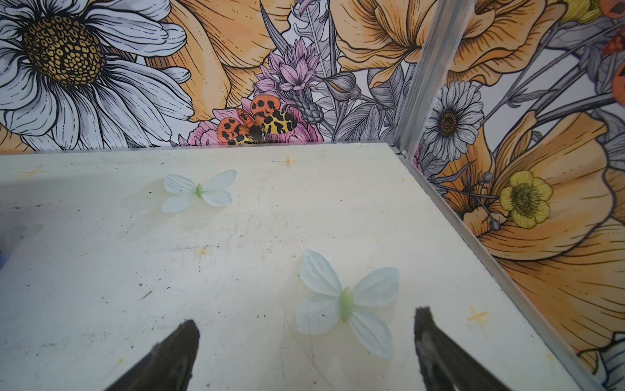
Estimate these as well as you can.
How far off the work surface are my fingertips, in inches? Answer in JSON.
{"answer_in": 4.1}
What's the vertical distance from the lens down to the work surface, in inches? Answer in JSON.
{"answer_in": 8.1}
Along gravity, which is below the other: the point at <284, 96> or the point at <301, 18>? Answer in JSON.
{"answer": "point at <284, 96>"}
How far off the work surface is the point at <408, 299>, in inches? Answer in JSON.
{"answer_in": 0.0}
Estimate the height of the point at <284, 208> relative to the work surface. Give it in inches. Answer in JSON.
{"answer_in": 0.0}
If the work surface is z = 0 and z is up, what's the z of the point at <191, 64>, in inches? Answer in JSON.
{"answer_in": 4.5}
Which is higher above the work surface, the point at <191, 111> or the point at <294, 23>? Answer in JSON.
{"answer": "point at <294, 23>"}
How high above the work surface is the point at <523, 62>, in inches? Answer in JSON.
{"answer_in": 6.2}
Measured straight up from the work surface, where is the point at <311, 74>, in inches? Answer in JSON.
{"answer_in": 4.0}
